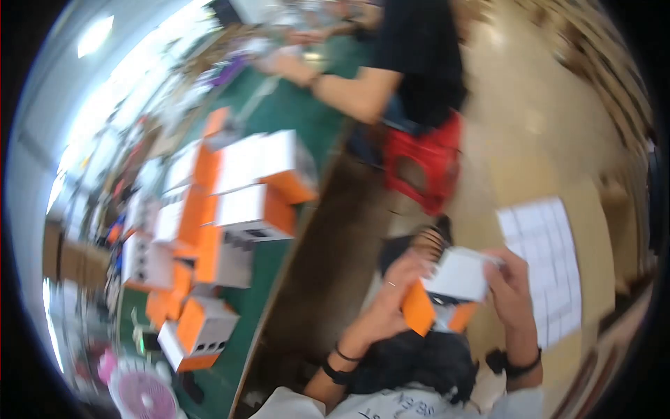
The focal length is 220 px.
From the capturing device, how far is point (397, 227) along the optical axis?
1.095 meters

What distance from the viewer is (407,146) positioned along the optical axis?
2.723ft

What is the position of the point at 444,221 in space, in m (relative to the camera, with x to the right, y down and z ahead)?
(0.554, 0.104, 1.015)

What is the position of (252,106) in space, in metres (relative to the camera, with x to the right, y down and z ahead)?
(-0.300, -0.333, 0.658)

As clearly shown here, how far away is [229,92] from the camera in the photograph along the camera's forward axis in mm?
905

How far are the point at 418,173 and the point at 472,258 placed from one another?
2.472 feet

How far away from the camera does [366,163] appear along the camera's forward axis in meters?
1.216

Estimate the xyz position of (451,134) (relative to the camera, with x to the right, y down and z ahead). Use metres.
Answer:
(0.417, -0.247, 0.682)

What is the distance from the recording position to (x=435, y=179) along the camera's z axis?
91.1 centimetres

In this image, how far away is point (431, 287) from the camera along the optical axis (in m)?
0.239

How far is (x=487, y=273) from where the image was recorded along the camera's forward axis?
0.713 feet

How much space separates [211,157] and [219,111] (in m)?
0.229

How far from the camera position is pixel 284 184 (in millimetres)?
368

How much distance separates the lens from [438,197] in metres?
1.002
